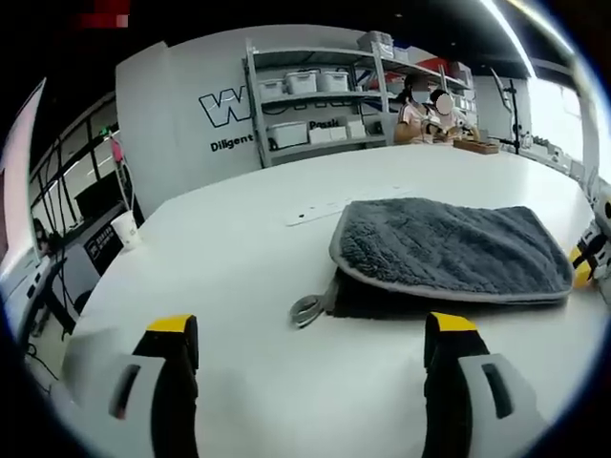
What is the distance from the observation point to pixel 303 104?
2293mm

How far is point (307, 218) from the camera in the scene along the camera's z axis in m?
0.344

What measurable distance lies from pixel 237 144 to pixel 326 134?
1.086 metres

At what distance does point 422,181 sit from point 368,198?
18.6 cm

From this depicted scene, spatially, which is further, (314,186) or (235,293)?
(314,186)

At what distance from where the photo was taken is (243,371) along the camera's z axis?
12.4 cm

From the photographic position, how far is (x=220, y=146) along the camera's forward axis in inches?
84.73

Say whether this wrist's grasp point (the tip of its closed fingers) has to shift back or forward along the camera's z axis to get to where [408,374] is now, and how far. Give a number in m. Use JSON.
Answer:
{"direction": "back", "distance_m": 0.021}

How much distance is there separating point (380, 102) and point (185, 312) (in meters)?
3.398

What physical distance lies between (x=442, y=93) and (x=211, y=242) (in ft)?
7.271

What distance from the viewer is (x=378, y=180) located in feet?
1.574

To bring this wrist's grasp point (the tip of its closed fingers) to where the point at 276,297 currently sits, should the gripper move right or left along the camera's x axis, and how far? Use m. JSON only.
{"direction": "left", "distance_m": 0.031}

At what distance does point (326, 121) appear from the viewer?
2.504 metres

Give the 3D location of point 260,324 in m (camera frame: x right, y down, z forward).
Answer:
(-0.045, 0.088, 0.167)

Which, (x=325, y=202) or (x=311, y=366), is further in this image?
(x=325, y=202)

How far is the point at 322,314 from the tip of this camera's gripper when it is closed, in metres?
0.055

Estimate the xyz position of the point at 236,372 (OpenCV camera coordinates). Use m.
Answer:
(-0.058, 0.114, 0.123)

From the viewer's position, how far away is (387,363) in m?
0.116

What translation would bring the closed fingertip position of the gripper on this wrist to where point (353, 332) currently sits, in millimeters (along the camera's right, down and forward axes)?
(39, 34, 23)

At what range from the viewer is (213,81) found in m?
1.759

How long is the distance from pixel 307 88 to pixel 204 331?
2.142 m

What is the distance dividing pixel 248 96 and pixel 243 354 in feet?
8.706

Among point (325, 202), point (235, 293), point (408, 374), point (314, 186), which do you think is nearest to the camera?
point (408, 374)

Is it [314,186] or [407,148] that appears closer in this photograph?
[314,186]

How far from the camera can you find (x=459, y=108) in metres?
2.478

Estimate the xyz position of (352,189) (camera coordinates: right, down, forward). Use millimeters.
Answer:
(99, -91, 447)

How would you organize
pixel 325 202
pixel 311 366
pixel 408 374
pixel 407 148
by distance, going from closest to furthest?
pixel 408 374
pixel 311 366
pixel 325 202
pixel 407 148
